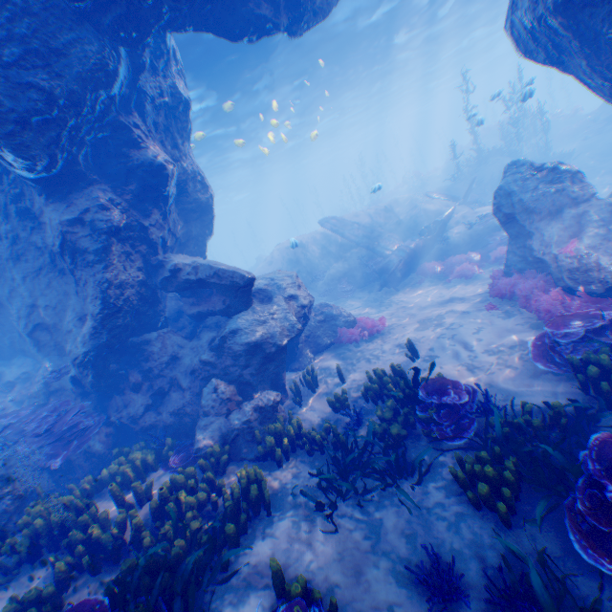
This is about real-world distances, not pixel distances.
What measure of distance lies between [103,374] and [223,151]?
25848mm

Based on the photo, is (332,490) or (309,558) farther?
(332,490)

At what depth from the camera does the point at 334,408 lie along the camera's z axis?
26.3 ft

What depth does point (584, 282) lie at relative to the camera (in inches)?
284

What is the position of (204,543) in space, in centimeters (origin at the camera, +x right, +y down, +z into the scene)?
(-158, 369, 476)

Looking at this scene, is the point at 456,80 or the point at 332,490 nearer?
the point at 332,490

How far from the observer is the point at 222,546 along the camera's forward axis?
15.9 ft

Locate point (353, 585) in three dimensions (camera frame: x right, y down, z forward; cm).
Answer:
(64, 380, 416)

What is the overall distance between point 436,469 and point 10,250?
40.7ft

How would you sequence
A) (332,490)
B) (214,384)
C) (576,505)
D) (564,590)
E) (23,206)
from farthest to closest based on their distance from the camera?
(23,206) > (214,384) > (332,490) > (576,505) > (564,590)

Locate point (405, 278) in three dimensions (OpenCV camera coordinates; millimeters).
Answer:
(5235, -1428, 16031)

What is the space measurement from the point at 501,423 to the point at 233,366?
20.4 ft

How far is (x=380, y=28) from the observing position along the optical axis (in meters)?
19.1

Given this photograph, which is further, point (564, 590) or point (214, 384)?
point (214, 384)

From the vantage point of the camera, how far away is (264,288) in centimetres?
1020

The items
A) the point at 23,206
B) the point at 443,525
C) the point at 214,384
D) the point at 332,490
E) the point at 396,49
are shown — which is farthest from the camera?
the point at 396,49

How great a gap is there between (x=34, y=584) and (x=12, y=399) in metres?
8.24

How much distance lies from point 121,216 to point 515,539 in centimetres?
1024

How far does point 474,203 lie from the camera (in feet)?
65.2

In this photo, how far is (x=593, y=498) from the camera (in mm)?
3582

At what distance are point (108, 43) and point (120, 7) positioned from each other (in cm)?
83

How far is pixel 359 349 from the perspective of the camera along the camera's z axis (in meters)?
10.6

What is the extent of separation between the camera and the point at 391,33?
2073 cm
